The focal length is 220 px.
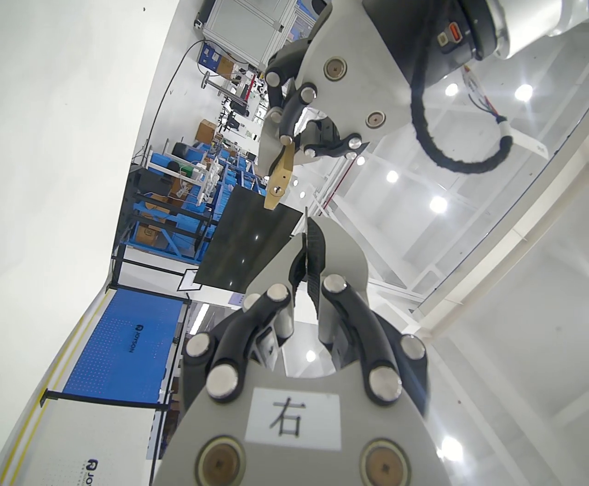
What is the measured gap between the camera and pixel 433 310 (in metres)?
2.53

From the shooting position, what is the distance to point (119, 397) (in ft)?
7.17

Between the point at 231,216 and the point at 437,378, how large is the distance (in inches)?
116.58

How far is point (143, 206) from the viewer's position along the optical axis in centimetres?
222.9

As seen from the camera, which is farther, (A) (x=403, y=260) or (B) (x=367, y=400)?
(A) (x=403, y=260)

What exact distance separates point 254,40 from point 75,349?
4051 mm

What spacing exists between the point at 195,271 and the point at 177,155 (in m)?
2.14

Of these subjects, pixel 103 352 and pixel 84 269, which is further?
pixel 103 352

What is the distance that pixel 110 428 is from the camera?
1.96 m

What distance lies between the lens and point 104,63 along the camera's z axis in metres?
0.20

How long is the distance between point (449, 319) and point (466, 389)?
72.7cm

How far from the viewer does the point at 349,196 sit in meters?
4.93

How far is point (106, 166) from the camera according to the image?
31.0 cm

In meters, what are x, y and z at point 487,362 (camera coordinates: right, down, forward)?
(1.938, 1.297, 2.123)

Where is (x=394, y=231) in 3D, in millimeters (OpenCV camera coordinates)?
(1635, -61, 3731)

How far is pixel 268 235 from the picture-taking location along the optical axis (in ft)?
7.46
